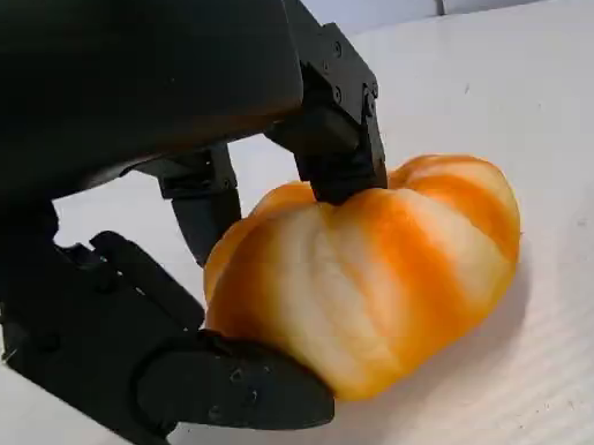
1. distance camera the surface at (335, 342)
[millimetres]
From the lens, the surface at (335, 342) is about 111 millimetres away.
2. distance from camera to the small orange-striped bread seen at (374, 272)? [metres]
From where the picture was taken, the small orange-striped bread seen at (374, 272) is about 0.114 metres away.
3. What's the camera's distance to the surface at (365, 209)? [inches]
Seen from the camera, the surface at (365, 209) lies at a depth of 4.8 inches.
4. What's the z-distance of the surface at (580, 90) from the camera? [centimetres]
The surface at (580, 90) has a depth from the camera of 25.4 centimetres.
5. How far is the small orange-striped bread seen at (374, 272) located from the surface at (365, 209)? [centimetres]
In the real scene, the small orange-striped bread seen at (374, 272) and the surface at (365, 209) are separated by 1.9 centimetres, point to point.
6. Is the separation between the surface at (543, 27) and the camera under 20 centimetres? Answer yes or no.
No
